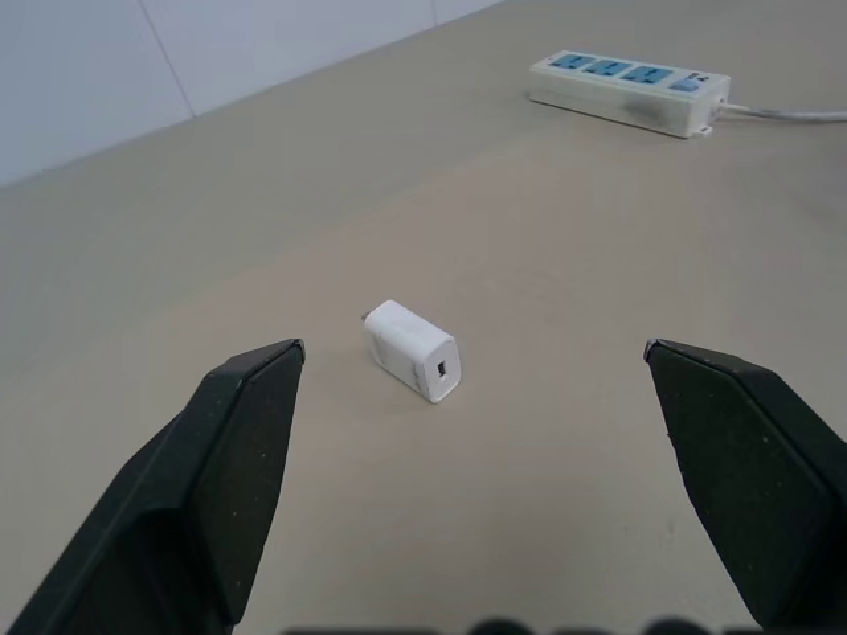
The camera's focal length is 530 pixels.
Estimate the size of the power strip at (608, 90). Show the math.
Actual size ≈ 16.0 cm
Opposite edges: (532, 78), (720, 109)
Size in pixels = sqrt((720 - 532)^2 + (109 - 78)^2) = 191 px
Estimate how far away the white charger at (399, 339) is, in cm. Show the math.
Actual size ≈ 5.5 cm
Opposite edges: (365, 315), (458, 381)
Size in pixels = sqrt((458 - 365)^2 + (381 - 315)^2) = 114 px
Distance = focal length * actual size / size in pixels = 530 * 5.5 / 114 = 25.6 cm
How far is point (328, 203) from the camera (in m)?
0.409
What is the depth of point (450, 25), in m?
0.728
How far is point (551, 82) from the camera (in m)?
0.463
